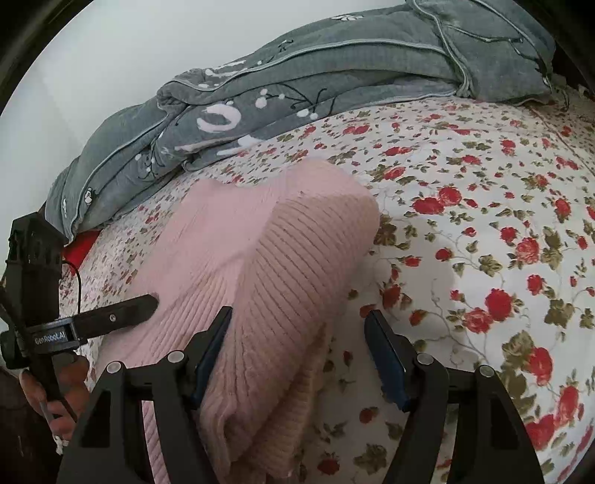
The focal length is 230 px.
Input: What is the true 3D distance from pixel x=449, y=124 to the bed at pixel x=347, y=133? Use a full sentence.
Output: The distance of pixel x=449, y=124 from the bed at pixel x=347, y=133 is about 146 millimeters.
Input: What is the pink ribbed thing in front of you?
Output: It is a piece of knitted fabric, possibly a sweater.
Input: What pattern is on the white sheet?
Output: Red roses with green leaves
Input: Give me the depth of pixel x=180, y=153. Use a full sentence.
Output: From the lens, pixel x=180, y=153 is about 425 millimeters away.
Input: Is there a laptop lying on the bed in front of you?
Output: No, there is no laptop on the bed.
